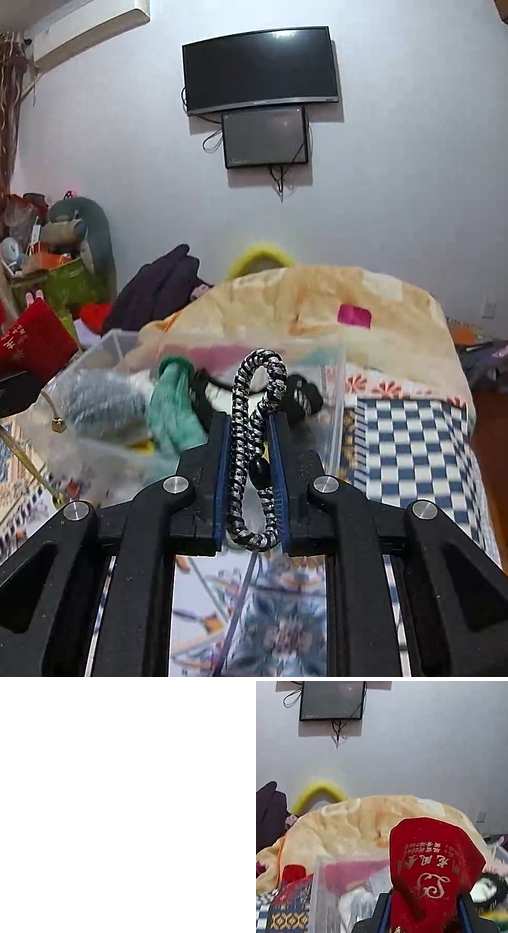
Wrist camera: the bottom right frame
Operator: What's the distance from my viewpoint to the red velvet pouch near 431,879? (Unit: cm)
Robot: 10.3 cm
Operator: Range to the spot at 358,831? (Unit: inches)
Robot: 31.9 in
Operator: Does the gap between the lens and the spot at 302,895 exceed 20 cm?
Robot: yes
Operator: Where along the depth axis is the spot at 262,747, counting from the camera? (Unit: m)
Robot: 1.422 m
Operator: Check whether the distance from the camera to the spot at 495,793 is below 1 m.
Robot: no
